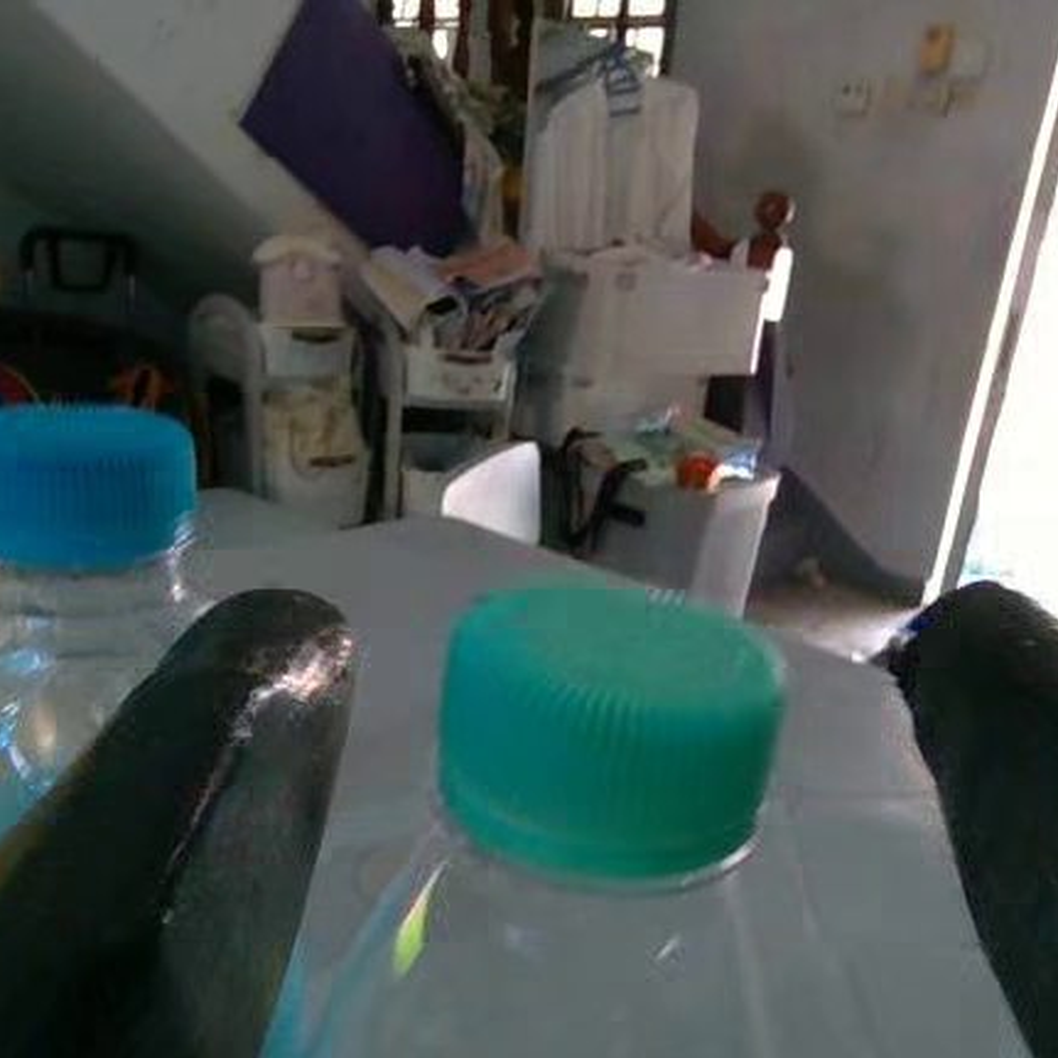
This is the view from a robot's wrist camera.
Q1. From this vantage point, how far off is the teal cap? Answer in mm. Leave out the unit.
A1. 79

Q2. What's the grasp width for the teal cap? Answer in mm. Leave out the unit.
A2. 30

